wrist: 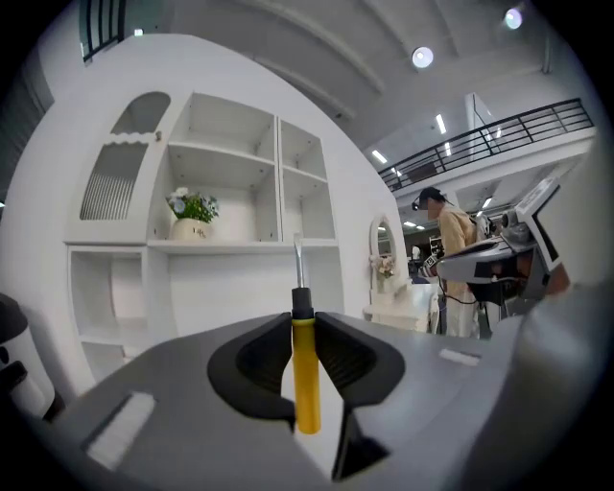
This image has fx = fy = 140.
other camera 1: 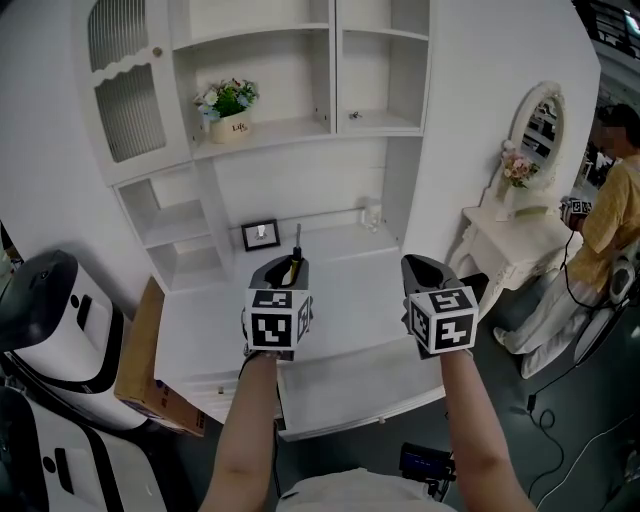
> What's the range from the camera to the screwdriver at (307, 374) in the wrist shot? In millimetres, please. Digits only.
92
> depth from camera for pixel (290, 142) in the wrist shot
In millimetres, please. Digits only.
737
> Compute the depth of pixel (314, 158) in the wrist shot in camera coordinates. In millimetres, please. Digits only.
771
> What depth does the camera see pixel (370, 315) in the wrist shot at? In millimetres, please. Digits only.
1127
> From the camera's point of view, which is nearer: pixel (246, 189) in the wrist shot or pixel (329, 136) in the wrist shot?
pixel (246, 189) in the wrist shot
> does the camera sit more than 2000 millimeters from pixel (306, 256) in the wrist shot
no
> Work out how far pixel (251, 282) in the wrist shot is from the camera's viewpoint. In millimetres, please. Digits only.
643
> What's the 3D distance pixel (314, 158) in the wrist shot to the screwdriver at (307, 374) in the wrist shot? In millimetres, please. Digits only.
905
